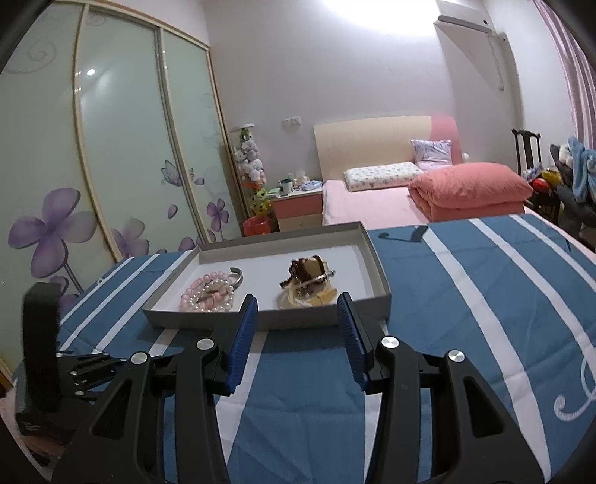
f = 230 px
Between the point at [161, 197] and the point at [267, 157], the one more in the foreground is the point at [161, 197].
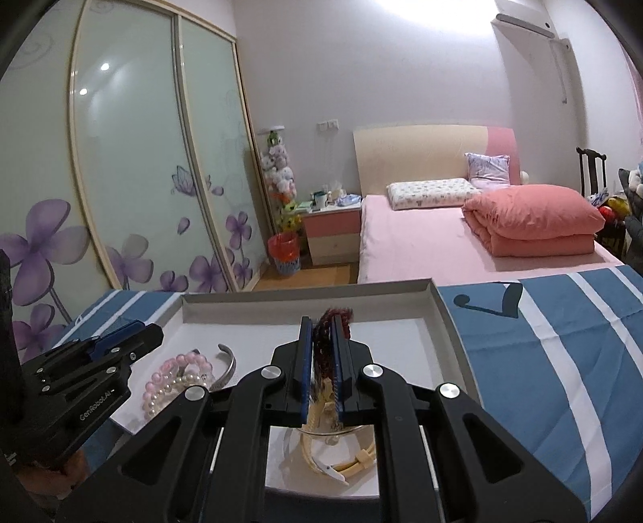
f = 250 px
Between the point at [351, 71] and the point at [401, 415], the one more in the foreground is the point at [401, 415].
